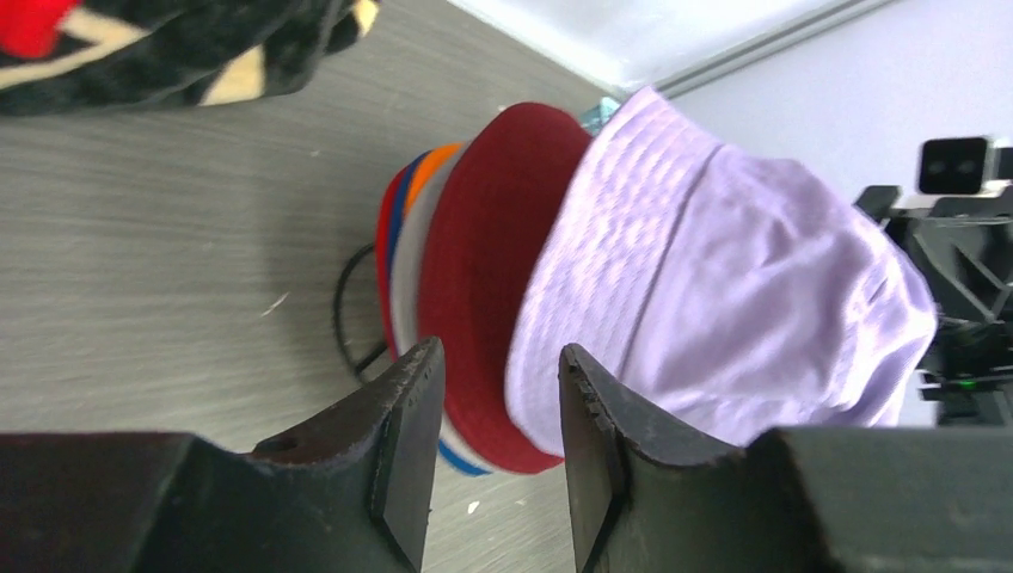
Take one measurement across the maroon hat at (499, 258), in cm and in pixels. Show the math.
Real span ~ 19.8 cm
Endpoints: (482, 455), (514, 106)
Span in pixels = sqrt((514 - 482)**2 + (455 - 106)**2) = 350 px
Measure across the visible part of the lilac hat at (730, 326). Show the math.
Real span ~ 15.5 cm
Endpoints: (544, 247), (901, 399)
Span in pixels = sqrt((901 - 544)**2 + (399 - 247)**2) = 388 px
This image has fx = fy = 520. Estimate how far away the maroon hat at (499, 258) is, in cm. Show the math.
Distance = focal length * real span / span in pixels = 520 * 19.8 / 350 = 29.4 cm
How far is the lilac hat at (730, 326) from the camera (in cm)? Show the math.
Distance = focal length * real span / span in pixels = 520 * 15.5 / 388 = 20.8 cm
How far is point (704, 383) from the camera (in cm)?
22.3
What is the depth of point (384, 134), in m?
0.45
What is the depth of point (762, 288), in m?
0.21
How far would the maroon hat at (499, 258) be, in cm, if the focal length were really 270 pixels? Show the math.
Distance = focal length * real span / span in pixels = 270 * 19.8 / 350 = 15.3 cm
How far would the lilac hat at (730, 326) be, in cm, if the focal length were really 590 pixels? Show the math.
Distance = focal length * real span / span in pixels = 590 * 15.5 / 388 = 23.6 cm
